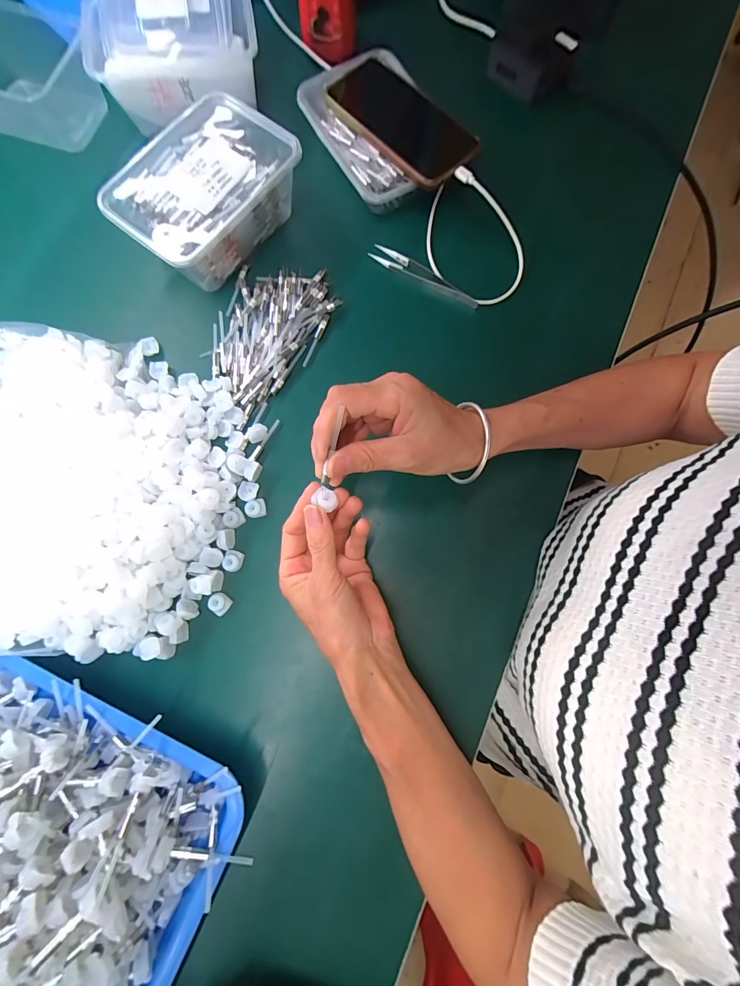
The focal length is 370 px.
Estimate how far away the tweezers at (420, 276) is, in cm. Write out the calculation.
Opposite edges: (371, 250), (477, 303)
Physical size across the view ~ 12.3 cm
Size in pixels = sqrt((477 - 371)**2 + (303 - 250)**2) = 119 px
Depth = focal length * physical size / size in pixels = 370 * 12.3 / 119 = 38.2 cm
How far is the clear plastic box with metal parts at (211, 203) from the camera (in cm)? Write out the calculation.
Opposite edges: (276, 123), (150, 252)
Physical size across the view ~ 17.9 cm
Size in pixels = sqrt((276 - 150)**2 + (252 - 123)**2) = 180 px
Depth = focal length * physical size / size in pixels = 370 * 17.9 / 180 = 36.8 cm
